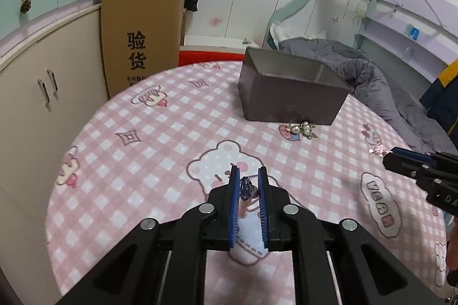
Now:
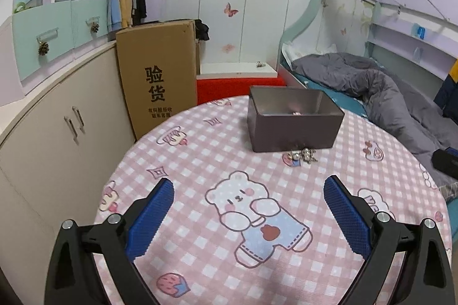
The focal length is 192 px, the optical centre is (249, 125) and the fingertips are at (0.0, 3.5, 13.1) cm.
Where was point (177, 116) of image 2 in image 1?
[158, 75]
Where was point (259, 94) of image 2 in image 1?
[258, 55]
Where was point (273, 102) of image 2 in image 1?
[272, 65]
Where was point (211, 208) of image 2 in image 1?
[193, 185]
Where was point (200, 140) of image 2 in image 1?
[182, 102]
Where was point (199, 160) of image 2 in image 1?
[180, 124]
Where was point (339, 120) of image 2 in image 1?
[345, 94]
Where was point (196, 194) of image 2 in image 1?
[174, 166]
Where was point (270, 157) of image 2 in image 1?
[266, 128]
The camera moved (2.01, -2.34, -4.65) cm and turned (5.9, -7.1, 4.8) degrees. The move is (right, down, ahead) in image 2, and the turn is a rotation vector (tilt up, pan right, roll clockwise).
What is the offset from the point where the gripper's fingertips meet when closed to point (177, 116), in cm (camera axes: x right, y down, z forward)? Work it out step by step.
In image 1: (158, 75)
Lens distortion: too large to triangulate
Depth by eye ≈ 35.0 cm
Right of the camera ≈ -13.7 cm
Down from the camera ≈ -1.6 cm
From the fingertips = (right, down, depth) - fingertips = (-13.7, -1.6, 35.0) - (0.0, 3.5, 13.1) = (-13.7, -5.1, 21.9) cm
Between the fingers? no
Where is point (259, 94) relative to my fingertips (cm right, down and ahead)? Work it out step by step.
In image 1: (258, 55)
Lens distortion: too large to triangulate
Depth by eye ≈ 33.4 cm
Right of the camera ≈ 1.9 cm
Down from the camera ≈ -5.4 cm
From the fingertips = (right, down, depth) - fingertips = (1.9, -5.4, 33.4) - (0.0, 3.5, 13.1) = (1.9, -8.9, 20.3) cm
Between the fingers? no
